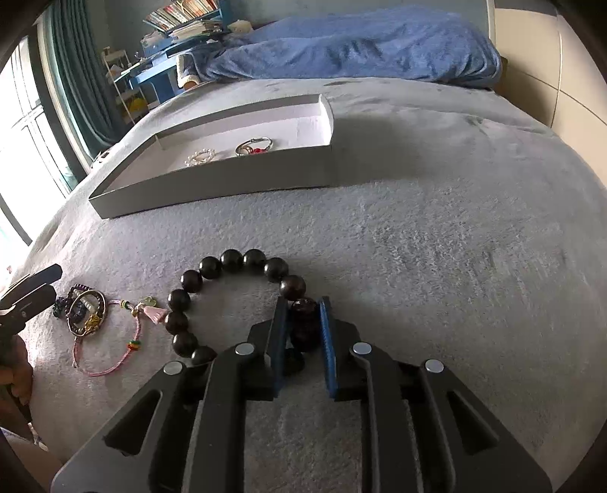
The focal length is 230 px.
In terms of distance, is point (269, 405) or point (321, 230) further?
point (321, 230)

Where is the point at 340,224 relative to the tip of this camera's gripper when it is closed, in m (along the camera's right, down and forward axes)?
(0.026, -0.053, 0.028)

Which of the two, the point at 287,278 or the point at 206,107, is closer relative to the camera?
the point at 287,278

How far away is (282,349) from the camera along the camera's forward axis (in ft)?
0.262

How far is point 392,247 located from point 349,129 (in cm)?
20.2

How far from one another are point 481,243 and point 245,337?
0.163 meters

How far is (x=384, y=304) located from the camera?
0.114m

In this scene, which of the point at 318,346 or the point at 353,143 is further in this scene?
the point at 353,143

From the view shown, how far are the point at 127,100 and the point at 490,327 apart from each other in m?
2.533

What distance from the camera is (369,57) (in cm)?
62.3

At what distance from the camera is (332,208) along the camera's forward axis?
16.9cm

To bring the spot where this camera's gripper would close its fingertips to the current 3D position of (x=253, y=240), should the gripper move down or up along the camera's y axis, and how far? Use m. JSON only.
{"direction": "up", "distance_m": 0.042}

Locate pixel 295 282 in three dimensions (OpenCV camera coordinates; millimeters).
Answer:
(-3, 18, 121)

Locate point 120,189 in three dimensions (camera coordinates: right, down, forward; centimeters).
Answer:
(-18.8, -6.2, 18.4)

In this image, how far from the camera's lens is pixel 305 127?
0.276 metres

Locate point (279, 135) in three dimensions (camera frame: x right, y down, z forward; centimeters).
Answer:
(-2.7, -14.4, 27.0)

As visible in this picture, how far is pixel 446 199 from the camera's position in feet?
0.521

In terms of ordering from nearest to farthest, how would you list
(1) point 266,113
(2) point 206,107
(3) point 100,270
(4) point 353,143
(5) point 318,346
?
(5) point 318,346 < (3) point 100,270 < (4) point 353,143 < (1) point 266,113 < (2) point 206,107

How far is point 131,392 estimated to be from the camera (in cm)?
9.0

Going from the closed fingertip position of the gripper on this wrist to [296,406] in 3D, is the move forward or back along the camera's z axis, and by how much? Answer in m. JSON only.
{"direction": "back", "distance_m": 0.044}

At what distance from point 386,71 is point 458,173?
2.437 ft

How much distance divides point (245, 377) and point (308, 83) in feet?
2.259

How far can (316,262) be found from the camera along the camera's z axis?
13.8 cm

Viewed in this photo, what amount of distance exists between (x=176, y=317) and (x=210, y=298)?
0.080 feet

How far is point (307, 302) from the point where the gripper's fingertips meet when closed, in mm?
18

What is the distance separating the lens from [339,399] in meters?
0.064

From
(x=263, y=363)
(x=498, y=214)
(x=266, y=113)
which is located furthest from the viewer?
(x=266, y=113)
